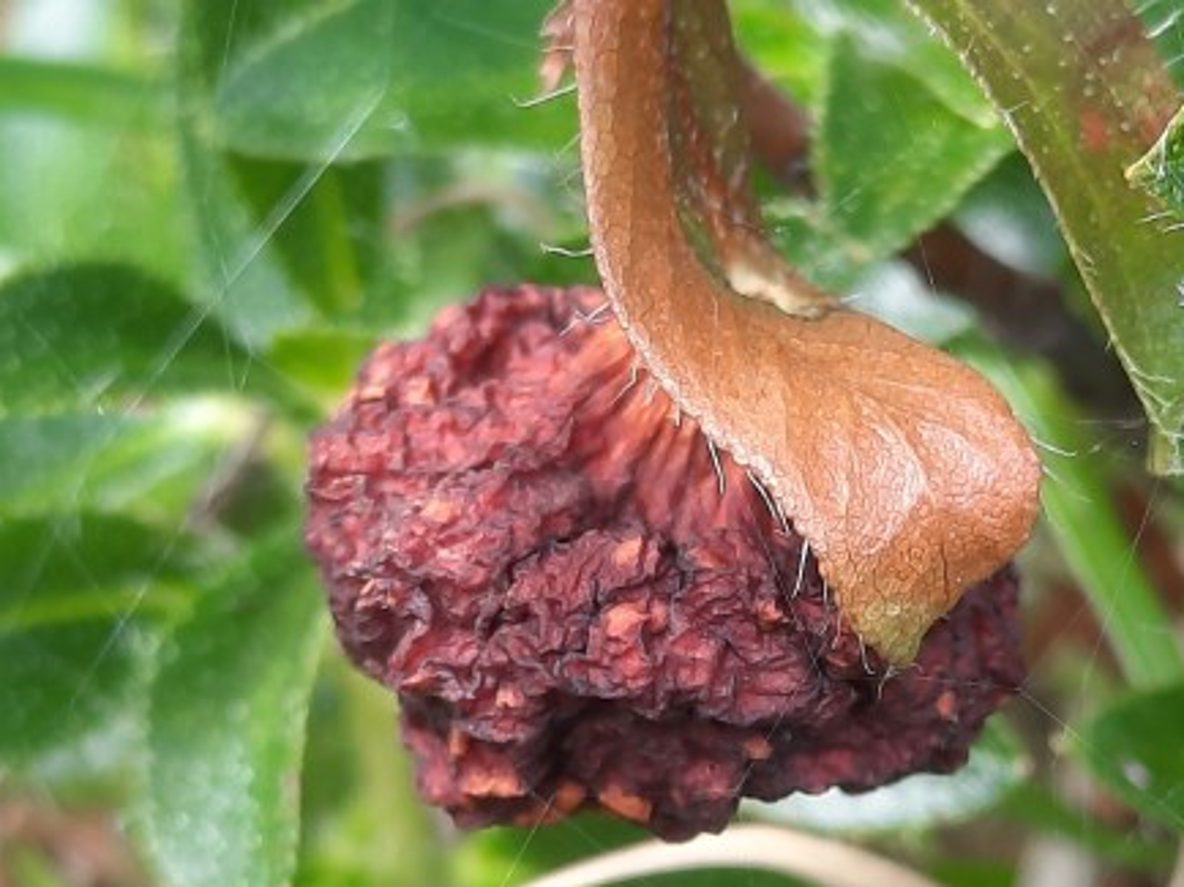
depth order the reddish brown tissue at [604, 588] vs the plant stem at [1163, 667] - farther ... The plant stem.
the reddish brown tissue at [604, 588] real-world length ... 1.8 centimetres.
